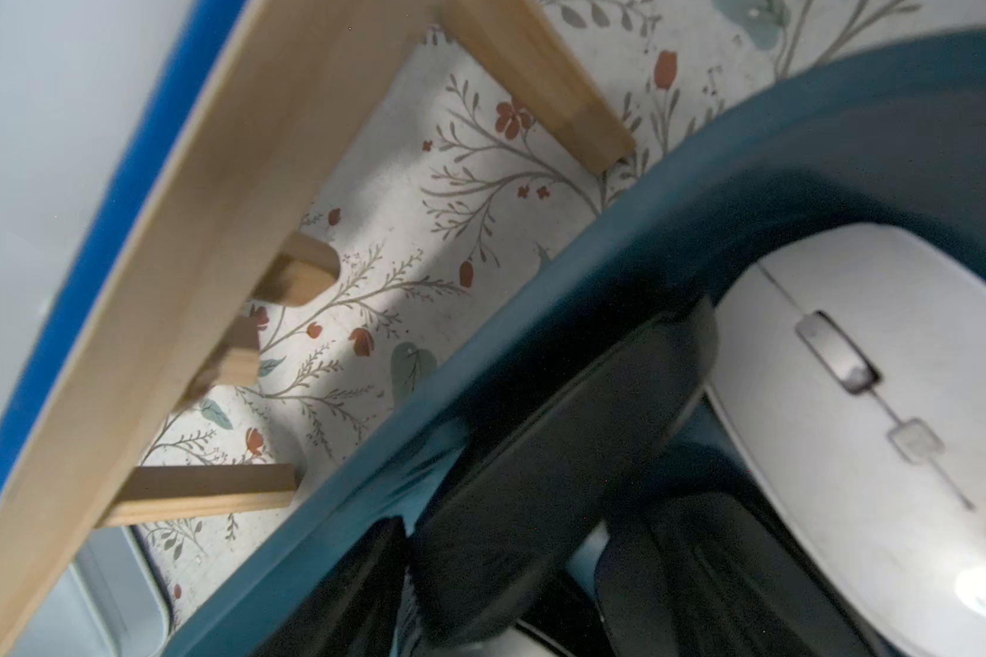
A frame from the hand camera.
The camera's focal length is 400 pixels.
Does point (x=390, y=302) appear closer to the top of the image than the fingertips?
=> Yes.
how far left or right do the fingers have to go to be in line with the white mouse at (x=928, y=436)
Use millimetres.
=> Close to 73 millimetres to the right.
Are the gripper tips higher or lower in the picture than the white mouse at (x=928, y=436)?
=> The gripper tips are lower in the picture.
